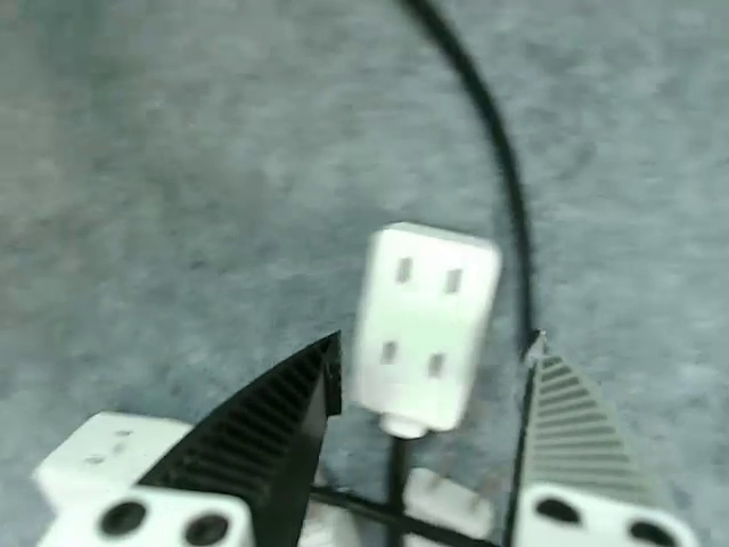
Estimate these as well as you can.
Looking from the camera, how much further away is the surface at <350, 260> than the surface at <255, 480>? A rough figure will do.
6 centimeters.

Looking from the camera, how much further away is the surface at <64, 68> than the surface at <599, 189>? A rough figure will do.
3 centimeters.

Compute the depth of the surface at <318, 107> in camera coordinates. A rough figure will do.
13 centimeters.

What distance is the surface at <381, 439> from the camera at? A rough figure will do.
15 centimeters.

